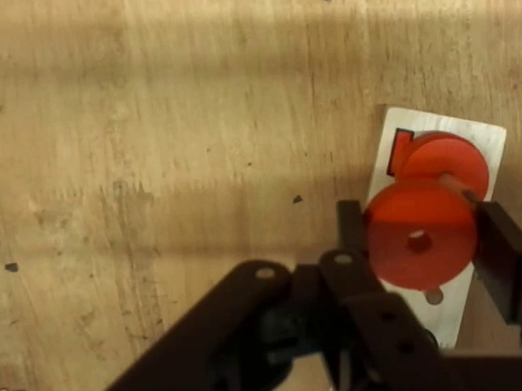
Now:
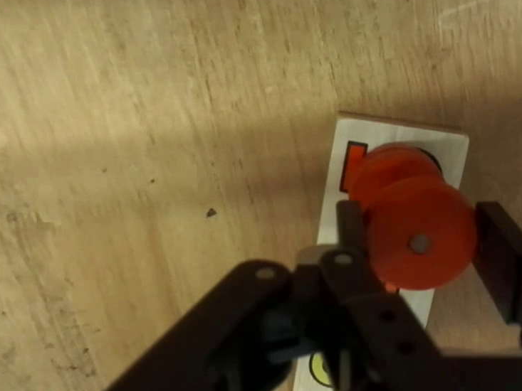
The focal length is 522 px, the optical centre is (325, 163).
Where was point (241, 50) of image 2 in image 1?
[347, 54]
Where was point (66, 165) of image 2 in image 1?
[175, 141]
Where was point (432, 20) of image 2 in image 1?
[518, 45]
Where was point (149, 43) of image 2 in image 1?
[267, 39]
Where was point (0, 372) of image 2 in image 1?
[76, 333]
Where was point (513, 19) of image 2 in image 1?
out of view
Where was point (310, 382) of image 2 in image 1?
hidden
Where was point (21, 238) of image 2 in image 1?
[122, 204]
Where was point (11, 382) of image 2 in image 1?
[84, 344]
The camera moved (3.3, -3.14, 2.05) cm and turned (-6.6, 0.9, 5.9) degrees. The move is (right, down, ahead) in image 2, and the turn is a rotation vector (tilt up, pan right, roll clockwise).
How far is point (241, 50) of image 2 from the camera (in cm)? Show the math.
In image 1: (347, 54)
Lens distortion: small
Without the rotation = (347, 54) rotated by (6.6, -0.9, -5.9) degrees = (325, -12)
Disparity in x = 325 − 241 = 84 px
Pixels from centre = 325 − 325 = 0 px
Depth = (focal length × move right − pixels from centre × move ahead) / disparity = (522 × 3.3 − 0 × 2.05) / 84 = (1722.6 − 0) / 84 = 1722.6 / 84 = 20.5 cm
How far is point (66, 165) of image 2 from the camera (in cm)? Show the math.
In image 1: (175, 141)
Lens distortion: small
Without the rotation = (175, 141) rotated by (6.6, -0.9, -5.9) degrees = (160, 96)
Disparity in x = 160 − 66 = 94 px
Pixels from centre = 160 − 325 = -165 px
Depth = (focal length × move right − pixels from centre × move ahead) / disparity = (522 × 3.3 − (-165) × 2.05) / 94 = (1722.6 − (-338.25)) / 94 = 2060.85 / 94 = 21.9 cm
